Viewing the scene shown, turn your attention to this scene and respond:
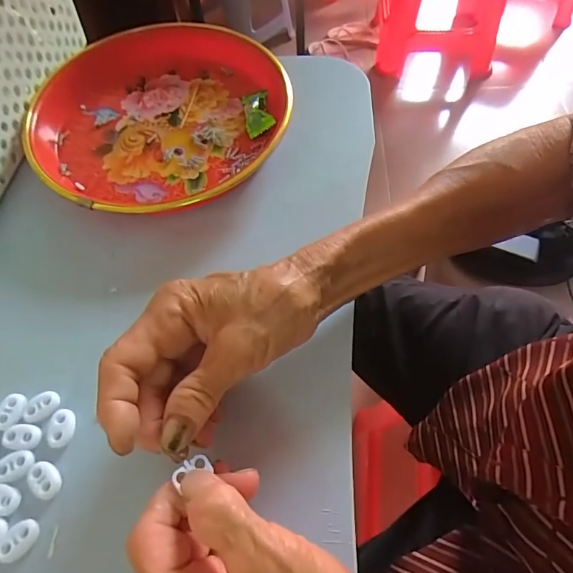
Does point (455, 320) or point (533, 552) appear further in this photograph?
point (455, 320)

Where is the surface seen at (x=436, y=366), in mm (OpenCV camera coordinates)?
(162, 86, 459)

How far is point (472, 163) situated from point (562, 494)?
20.6 centimetres

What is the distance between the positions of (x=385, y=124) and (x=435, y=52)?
0.972 feet

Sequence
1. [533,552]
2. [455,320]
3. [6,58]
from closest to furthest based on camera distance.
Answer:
[533,552], [6,58], [455,320]

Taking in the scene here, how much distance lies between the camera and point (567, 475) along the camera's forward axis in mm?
256

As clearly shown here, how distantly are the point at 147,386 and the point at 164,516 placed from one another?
0.200ft

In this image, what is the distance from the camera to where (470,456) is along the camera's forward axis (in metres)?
0.38

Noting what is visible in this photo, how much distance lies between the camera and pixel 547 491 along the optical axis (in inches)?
9.98

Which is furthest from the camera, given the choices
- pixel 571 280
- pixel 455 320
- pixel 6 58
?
pixel 571 280

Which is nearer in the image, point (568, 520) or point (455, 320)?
point (568, 520)

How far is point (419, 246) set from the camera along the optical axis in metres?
0.26

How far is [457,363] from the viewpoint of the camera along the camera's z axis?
1.477ft

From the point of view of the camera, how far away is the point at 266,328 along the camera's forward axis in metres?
0.21

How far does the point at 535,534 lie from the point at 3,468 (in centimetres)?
31.7

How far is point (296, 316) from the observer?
0.22m

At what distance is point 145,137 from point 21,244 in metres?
0.13

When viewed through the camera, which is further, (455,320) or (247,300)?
(455,320)

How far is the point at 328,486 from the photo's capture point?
0.799 ft

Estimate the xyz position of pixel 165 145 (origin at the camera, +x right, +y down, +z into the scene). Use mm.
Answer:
(-104, -121, 366)

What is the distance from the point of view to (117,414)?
0.19 meters

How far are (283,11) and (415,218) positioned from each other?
68.24 inches

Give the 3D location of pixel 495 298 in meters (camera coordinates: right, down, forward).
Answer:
(0.228, 0.013, 0.465)
